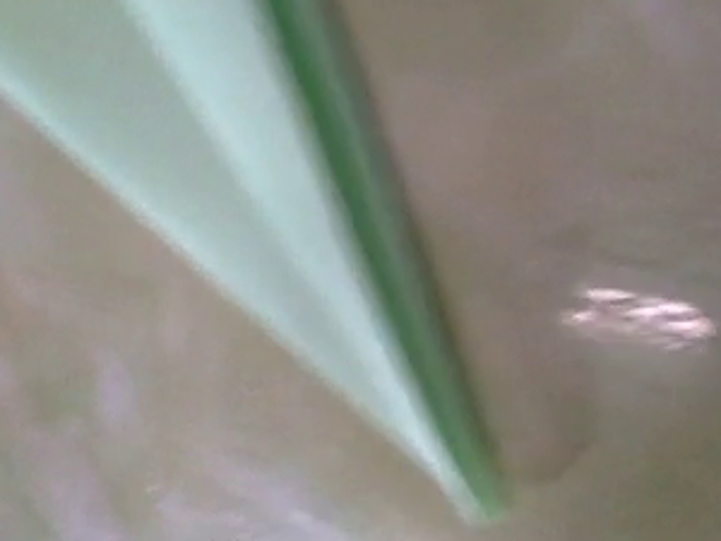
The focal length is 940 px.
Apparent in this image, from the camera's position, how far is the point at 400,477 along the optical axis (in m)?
0.109

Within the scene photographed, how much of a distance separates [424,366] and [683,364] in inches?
1.21

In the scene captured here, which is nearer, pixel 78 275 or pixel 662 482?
pixel 662 482

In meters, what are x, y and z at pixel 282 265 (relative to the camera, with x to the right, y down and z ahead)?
(-0.009, 0.000, 0.112)

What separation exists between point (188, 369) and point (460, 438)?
2.01 inches

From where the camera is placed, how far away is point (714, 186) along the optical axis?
70 mm

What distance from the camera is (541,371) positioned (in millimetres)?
88

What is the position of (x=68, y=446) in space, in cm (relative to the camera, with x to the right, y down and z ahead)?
(-5.6, 3.4, 17.9)

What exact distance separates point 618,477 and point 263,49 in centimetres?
5.7

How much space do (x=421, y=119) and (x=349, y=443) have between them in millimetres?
44

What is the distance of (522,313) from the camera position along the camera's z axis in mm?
87

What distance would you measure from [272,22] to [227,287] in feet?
0.120

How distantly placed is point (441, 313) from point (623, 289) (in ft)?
0.072

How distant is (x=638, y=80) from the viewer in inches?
2.83

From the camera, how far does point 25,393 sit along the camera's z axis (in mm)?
185

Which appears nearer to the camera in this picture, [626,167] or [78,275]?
[626,167]

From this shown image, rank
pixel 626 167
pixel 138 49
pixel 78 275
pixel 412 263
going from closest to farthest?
1. pixel 626 167
2. pixel 412 263
3. pixel 138 49
4. pixel 78 275

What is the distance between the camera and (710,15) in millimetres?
66

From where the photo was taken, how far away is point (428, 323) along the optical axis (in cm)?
9.7

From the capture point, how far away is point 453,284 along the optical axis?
0.093 metres

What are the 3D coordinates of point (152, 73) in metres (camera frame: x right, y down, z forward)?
(-0.025, -0.024, 0.118)

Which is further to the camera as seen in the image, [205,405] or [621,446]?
[205,405]

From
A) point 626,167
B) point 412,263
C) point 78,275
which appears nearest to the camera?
point 626,167
